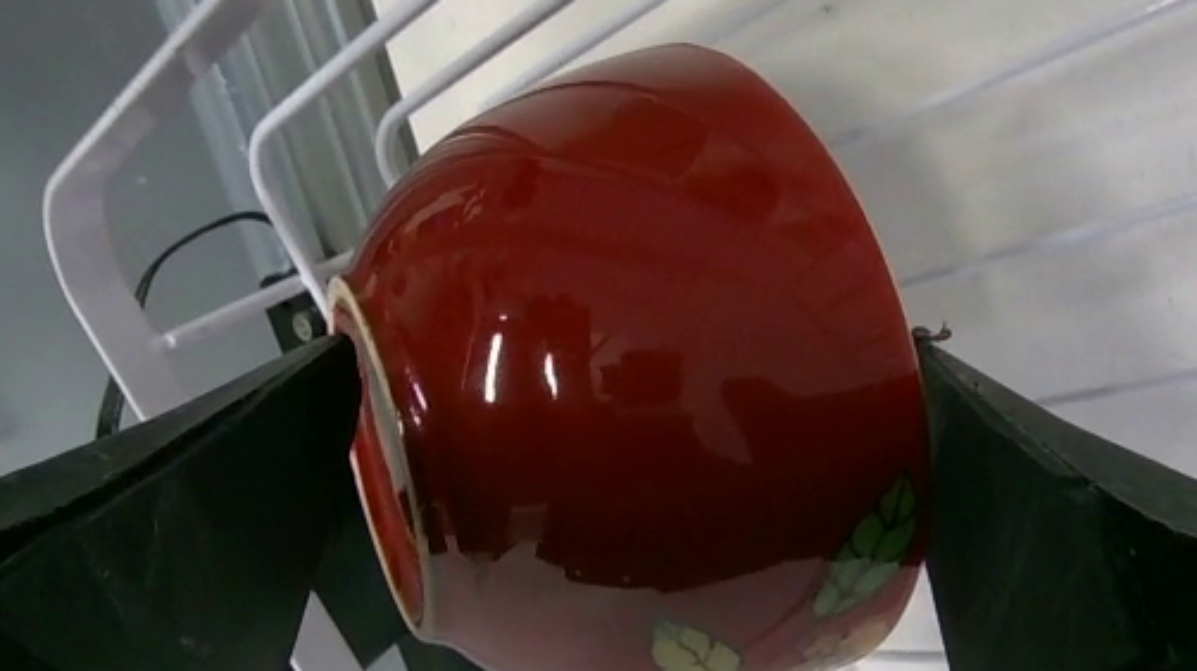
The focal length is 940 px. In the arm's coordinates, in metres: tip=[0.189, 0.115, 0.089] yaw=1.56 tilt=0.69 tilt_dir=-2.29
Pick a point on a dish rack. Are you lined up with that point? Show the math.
Dish rack: pixel (1055, 160)
Spot straight below the gripper: (824, 197)
Error right in the image ≈ 0.047 m
Error up in the image ≈ 0.018 m
Image right, in the arm's axes = (cos(yaw), sin(yaw)) = (cos(1.56), sin(1.56)) = (0.011, 1.000)
Image up, in the arm's axes = (-sin(yaw), cos(yaw)) = (-1.000, 0.011)
Move = error right × image right + error up × image up = 0.047 × (0.011, 1.000) + 0.018 × (-1.000, 0.011) = (-0.017, 0.047) m
New position = tip + move = (0.189, 0.115) + (-0.017, 0.047) = (0.172, 0.162) m
Length of the move = √((-0.017)² + 0.047²) = 0.050 m
Lined up (within 0.02 m)? 0.050 ≥ 0.02, so no
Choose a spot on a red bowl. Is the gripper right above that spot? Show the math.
Red bowl: pixel (643, 462)
Spot straight below the gripper: (824, 197)
Error right in the image ≈ 0.023 m (measured parallel to the ground, though from here the point appears left of the landing spot)
Error up in the image ≈ 0.008 m (measured parallel to the ground, though from here the point appears below the landing spot)
Image right, in the arm's axes = (cos(yaw), sin(yaw)) = (cos(1.56), sin(1.56)) = (0.011, 1.000)
Image up, in the arm's axes = (-sin(yaw), cos(yaw)) = (-1.000, 0.011)
Move = error right × image right + error up × image up = 0.023 × (0.011, 1.000) + 0.008 × (-1.000, 0.011) = (-0.008, 0.023) m
New position = tip + move = (0.189, 0.115) + (-0.008, 0.023) = (0.181, 0.138) m
Length of the move = √((-0.008)² + 0.023²) = 0.024 m
Lined up (within 0.02 m)? 0.024 ≥ 0.02, so no
